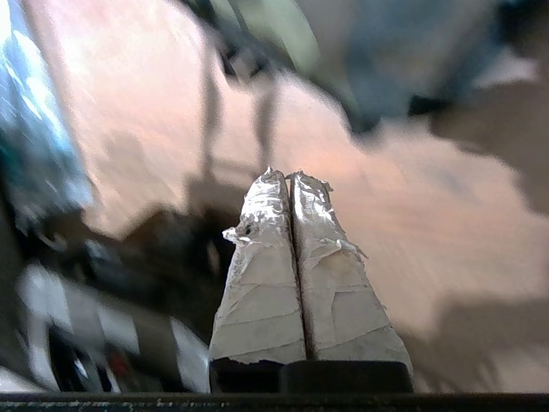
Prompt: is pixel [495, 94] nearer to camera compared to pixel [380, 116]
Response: No.

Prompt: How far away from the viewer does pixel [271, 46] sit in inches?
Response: Depth: 12.6 in.

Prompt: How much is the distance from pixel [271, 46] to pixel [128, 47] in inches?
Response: My estimate is 13.5 in.

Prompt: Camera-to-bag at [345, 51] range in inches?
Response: Looks like 11.6 in.

